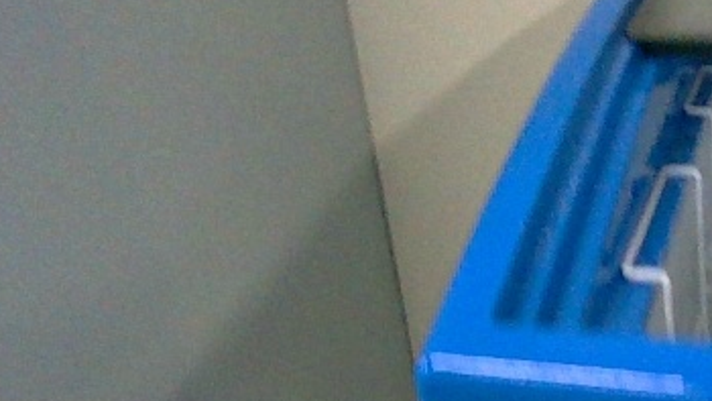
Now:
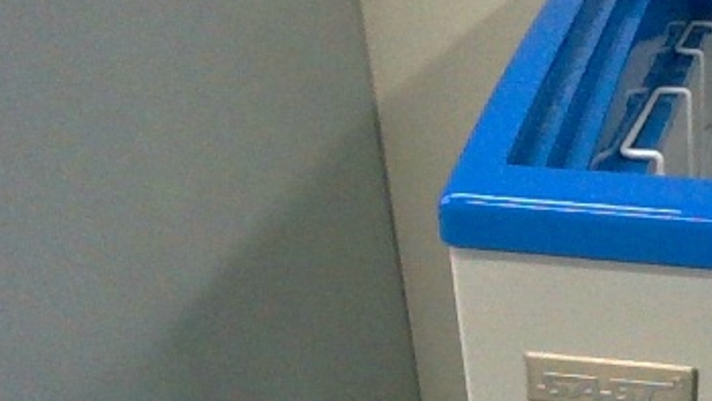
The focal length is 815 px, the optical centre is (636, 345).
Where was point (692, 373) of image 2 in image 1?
out of view
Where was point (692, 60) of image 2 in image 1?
[702, 122]
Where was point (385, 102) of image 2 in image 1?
[383, 144]
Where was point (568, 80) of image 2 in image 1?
[565, 188]
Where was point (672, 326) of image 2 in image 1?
out of view
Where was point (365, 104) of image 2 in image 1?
[362, 149]
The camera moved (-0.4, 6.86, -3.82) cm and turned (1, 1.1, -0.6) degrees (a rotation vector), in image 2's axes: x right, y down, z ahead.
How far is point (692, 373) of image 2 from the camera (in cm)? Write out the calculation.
In image 1: out of view, so can't triangulate
Estimated depth ≈ 33.5 cm
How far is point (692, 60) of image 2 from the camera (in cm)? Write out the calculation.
In image 1: (702, 122)
Lens distortion: small
Without the rotation = (702, 122) rotated by (-1, -1.1, 0.6) degrees = (688, 138)
Disparity in y = 138 - 60 = 78 px
Pixels from centre = 138 - 345 = -207 px
Depth = (focal length × move down - pixels from centre × move ahead) / disparity = (815 × 6.86 - (-207) × (-3.82)) / 78 = (5590.9 - 790.74) / 78 = 4800.16 / 78 = 61.5 cm
